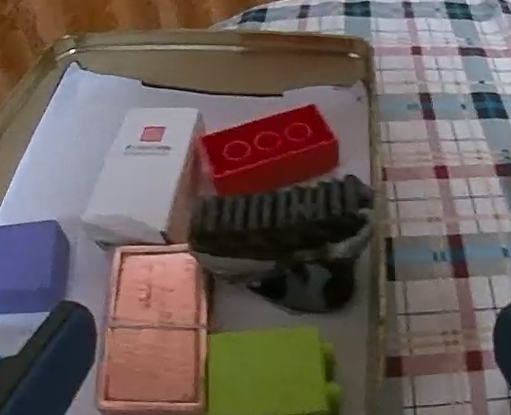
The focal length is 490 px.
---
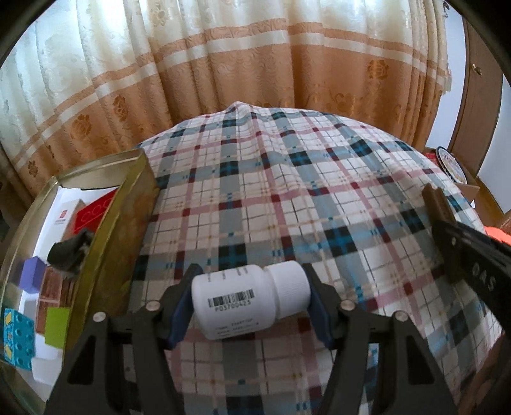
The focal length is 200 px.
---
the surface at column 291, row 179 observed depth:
7.1 in.
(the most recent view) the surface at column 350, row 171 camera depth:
7.1 in.
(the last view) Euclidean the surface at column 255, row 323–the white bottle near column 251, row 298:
0.5 in.
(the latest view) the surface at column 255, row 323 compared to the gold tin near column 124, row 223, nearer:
The surface at column 255, row 323.
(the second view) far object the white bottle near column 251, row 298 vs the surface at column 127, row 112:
The surface at column 127, row 112.
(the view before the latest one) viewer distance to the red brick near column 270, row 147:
9.2 in.
